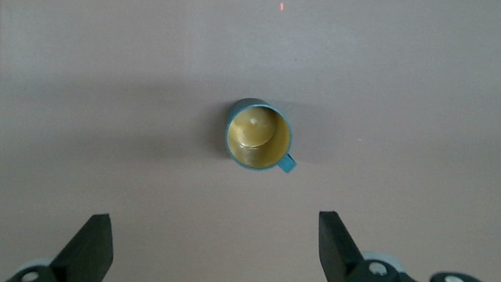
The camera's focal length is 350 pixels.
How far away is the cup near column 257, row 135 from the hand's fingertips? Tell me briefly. It measures 36 centimeters.
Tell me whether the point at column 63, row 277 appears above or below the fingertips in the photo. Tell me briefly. In the photo, the point at column 63, row 277 is below the fingertips.
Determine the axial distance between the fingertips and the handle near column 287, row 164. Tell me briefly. Approximately 28 centimeters.
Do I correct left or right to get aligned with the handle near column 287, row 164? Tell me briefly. Right, no doubt.
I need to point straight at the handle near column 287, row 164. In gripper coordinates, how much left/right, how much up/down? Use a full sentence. It's 8 centimeters right and 7 centimeters down in the gripper's frame.
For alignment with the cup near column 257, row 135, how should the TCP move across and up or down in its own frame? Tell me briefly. Move the gripper 4 centimeters right and 5 centimeters down.
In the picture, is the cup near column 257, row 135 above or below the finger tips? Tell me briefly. In the picture, the cup near column 257, row 135 is above the finger tips.
